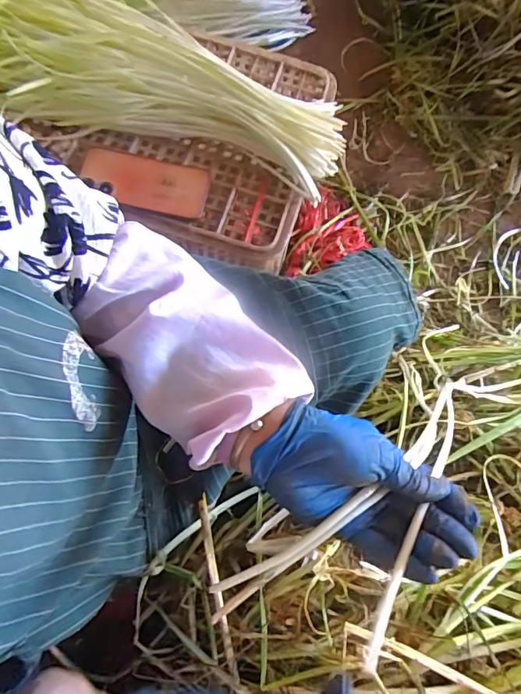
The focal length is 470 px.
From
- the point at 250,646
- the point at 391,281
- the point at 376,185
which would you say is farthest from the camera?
the point at 376,185

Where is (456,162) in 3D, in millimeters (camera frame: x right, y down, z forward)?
(399, -376, 964)

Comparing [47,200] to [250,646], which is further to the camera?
[250,646]

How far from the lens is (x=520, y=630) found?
37.5 centimetres

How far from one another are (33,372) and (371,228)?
2.557 feet

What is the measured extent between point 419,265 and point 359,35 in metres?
0.57

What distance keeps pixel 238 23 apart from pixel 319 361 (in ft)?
2.92

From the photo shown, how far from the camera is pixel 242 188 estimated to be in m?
0.64

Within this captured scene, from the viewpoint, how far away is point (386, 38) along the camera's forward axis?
3.414ft

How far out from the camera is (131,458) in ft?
1.31

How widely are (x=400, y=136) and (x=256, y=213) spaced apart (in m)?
0.54

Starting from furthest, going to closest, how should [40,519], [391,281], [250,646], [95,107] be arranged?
[95,107], [391,281], [250,646], [40,519]

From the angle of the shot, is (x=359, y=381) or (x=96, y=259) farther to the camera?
(x=359, y=381)

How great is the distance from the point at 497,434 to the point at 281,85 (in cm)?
55.9

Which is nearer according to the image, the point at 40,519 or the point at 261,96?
the point at 40,519

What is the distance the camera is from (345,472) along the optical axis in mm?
283

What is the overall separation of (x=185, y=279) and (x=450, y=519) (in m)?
0.23

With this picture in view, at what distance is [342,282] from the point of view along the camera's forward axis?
437 mm

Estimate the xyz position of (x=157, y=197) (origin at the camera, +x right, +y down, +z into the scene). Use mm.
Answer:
(-130, -188, 597)

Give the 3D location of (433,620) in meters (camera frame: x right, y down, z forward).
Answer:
(0.139, 0.221, 0.382)

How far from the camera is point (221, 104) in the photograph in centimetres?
59.7

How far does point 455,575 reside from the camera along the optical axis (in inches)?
15.29

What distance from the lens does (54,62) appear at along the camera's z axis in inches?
22.86
